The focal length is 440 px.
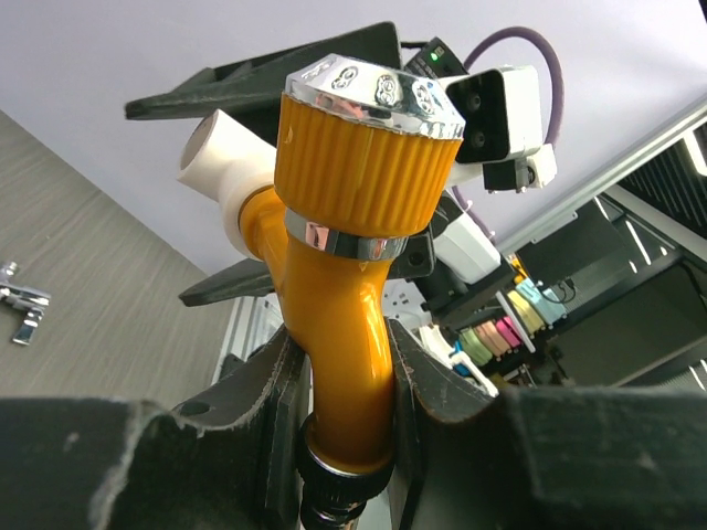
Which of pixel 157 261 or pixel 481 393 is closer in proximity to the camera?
pixel 481 393

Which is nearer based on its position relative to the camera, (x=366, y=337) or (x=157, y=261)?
(x=366, y=337)

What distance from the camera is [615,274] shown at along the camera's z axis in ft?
14.057

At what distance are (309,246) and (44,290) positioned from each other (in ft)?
1.842

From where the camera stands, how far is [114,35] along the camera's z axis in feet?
2.108

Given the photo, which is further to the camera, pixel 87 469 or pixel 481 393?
pixel 481 393

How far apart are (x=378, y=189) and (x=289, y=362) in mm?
44

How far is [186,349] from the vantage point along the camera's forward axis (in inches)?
25.72

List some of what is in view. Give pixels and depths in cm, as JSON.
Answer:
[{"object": "orange tap", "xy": [337, 298], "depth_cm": 10.3}]

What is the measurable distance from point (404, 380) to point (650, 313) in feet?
16.440

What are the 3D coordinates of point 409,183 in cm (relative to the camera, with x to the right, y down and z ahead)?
(1.1, -1.7, 9.0)

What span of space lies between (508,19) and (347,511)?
0.757 meters

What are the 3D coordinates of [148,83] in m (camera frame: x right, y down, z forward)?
(-0.324, -0.290, 0.677)

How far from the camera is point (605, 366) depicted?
4169 millimetres

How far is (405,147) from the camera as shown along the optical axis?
0.085 m

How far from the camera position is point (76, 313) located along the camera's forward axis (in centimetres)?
53.8

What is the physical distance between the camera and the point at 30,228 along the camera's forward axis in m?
0.560

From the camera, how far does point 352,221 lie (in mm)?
91
